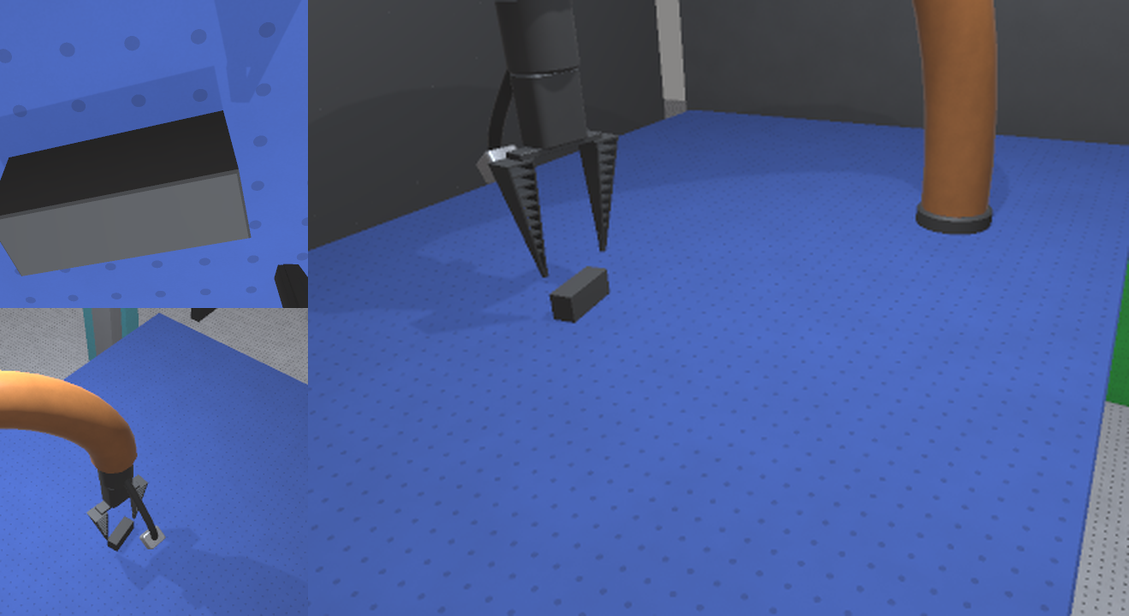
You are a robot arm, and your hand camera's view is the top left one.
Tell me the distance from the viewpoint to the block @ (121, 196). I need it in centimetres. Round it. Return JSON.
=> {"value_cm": 12}
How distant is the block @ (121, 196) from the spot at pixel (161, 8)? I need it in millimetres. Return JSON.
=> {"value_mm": 49}
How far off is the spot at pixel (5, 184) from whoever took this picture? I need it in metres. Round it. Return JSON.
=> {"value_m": 0.14}
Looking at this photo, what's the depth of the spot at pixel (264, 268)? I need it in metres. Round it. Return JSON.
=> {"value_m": 0.18}
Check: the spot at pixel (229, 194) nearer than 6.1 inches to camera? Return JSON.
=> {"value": true}
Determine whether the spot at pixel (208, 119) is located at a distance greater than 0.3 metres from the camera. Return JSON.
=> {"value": false}
